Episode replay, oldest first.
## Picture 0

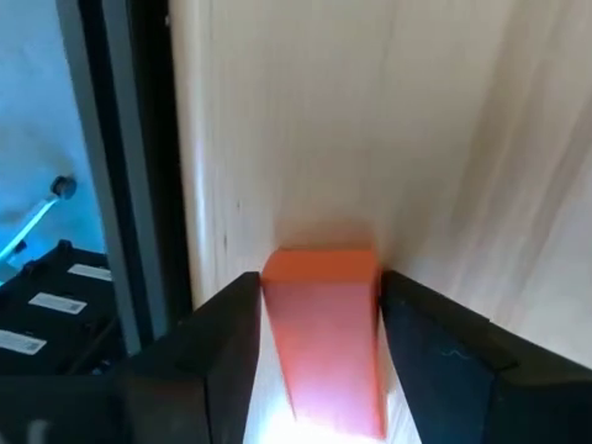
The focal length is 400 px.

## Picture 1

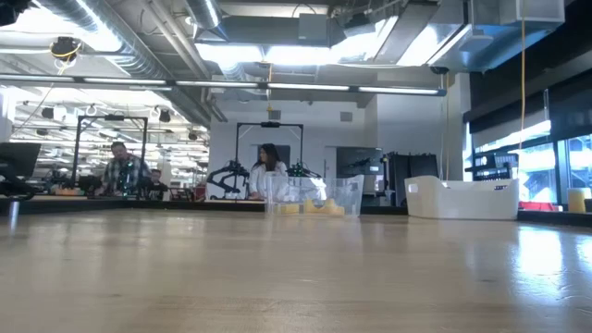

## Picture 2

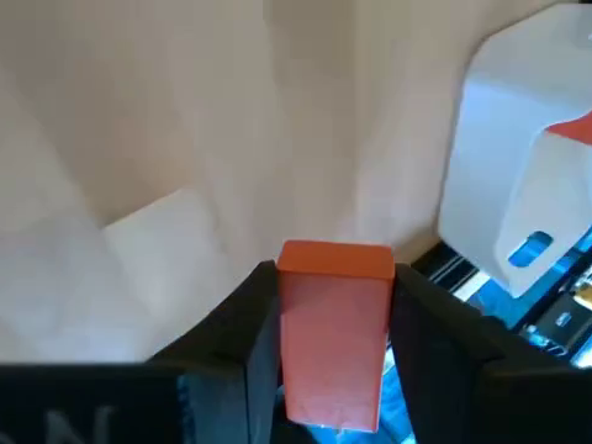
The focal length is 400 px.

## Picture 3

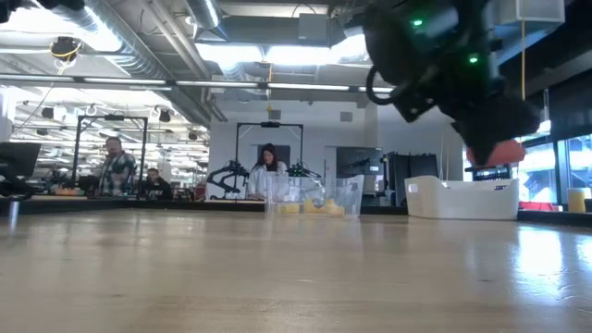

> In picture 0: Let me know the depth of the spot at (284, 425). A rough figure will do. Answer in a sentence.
It's about 6 inches away.
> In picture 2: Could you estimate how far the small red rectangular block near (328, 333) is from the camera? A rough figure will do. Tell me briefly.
Approximately 4 inches.
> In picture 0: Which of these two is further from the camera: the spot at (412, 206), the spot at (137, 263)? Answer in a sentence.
The spot at (137, 263) is more distant.
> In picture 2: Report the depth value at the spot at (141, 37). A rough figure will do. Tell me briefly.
About 5 inches from the camera.
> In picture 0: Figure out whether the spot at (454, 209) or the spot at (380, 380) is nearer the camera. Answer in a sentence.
The spot at (454, 209) is closest.
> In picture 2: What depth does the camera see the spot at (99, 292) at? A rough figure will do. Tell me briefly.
Depth: 7 inches.
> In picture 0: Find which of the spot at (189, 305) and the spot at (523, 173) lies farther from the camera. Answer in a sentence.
The spot at (189, 305) lies farther out.
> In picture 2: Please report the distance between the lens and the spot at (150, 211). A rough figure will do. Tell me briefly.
About 6 inches.
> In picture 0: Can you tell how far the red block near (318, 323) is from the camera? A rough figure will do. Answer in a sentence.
The red block near (318, 323) sits about 4 inches away.
